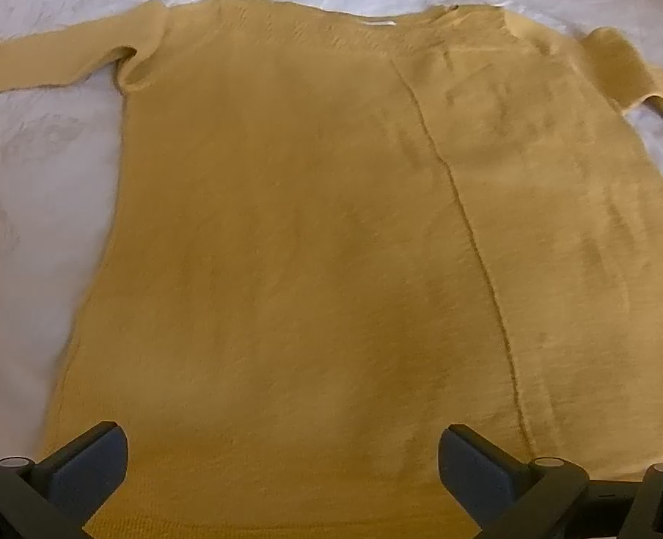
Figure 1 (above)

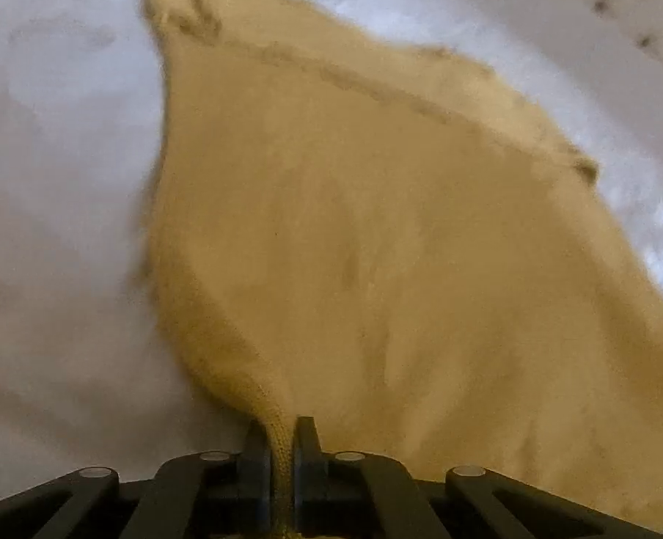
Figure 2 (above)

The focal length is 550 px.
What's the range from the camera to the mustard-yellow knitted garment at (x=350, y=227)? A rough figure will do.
241 mm
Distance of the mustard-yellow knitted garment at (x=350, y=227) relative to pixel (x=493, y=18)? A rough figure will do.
806 mm
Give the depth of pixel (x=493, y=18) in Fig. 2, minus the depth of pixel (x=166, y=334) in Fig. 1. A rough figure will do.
631 mm
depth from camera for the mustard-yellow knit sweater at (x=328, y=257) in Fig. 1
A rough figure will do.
267 mm
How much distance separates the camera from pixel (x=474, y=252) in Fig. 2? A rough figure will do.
274 mm
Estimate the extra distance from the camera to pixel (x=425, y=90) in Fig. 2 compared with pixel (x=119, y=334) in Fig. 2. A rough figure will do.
227 mm
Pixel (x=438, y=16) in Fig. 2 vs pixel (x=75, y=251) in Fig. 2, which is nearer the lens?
pixel (x=75, y=251) in Fig. 2
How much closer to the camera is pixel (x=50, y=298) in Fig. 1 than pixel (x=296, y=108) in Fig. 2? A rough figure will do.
42 mm
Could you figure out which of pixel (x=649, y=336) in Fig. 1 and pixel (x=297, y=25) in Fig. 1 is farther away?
pixel (x=297, y=25) in Fig. 1
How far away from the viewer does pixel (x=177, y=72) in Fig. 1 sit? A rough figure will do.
372 mm
